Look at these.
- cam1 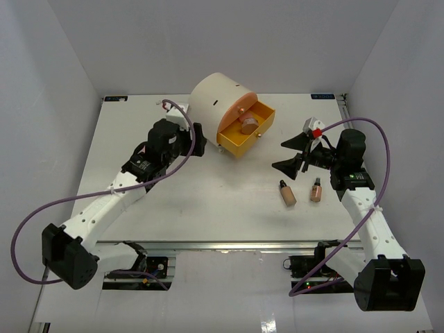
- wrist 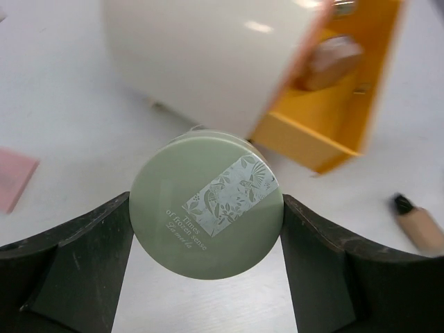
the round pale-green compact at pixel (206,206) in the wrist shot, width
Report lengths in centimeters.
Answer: Probably around 7.2 cm.
